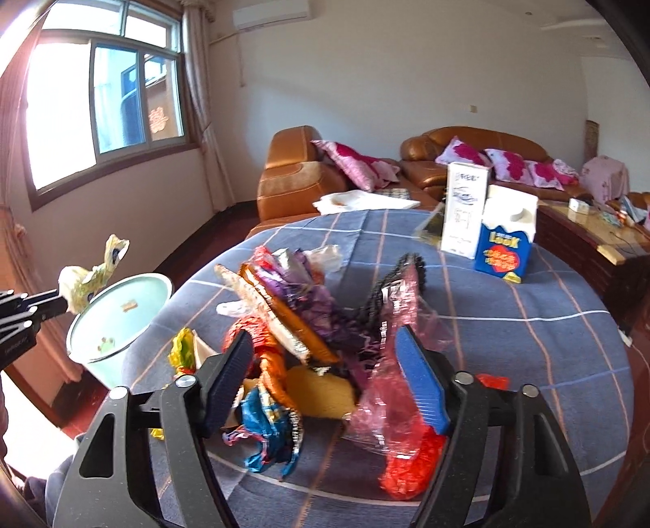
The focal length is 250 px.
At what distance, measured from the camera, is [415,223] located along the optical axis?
16.35 inches

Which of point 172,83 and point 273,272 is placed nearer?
point 273,272

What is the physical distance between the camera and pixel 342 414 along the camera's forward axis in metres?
0.131

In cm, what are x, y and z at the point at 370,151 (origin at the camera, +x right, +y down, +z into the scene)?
(51.8, -121.5, 241.9)

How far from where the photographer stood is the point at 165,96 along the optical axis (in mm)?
1595

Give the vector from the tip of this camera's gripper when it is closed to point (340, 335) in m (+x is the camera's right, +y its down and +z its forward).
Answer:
(0.012, 0.011, 0.037)

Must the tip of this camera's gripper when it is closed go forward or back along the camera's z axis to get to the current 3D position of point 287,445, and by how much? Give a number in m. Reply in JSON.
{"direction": "back", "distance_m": 0.023}

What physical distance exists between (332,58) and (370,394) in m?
2.846

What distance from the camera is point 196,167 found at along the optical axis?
2.054 meters

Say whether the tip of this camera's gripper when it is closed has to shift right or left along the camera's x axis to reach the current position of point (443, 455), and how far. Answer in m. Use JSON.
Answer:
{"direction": "right", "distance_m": 0.029}

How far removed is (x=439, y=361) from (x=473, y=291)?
21.7 cm

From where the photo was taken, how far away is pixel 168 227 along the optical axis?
169.1cm

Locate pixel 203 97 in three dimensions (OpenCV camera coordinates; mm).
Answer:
(-1142, -1636, 1827)

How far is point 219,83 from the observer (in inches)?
78.75

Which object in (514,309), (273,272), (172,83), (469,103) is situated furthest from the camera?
(469,103)

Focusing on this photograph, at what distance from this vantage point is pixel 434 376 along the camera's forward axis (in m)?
0.072

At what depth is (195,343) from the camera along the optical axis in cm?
17.8

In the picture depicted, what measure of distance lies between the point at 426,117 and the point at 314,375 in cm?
284.9

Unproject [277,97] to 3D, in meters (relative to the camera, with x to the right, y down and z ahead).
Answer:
(-0.454, -1.749, 2.141)

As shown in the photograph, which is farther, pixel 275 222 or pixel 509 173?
pixel 509 173

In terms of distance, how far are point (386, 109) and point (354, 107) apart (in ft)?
1.105

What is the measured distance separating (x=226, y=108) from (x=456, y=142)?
234.9 centimetres

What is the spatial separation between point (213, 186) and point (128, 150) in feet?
3.666

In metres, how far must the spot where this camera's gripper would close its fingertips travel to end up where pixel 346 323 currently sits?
0.047

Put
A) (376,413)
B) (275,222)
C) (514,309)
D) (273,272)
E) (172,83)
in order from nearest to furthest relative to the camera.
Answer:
(376,413), (273,272), (514,309), (275,222), (172,83)

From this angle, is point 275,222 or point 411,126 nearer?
point 275,222

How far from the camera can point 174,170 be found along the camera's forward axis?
1.717 m
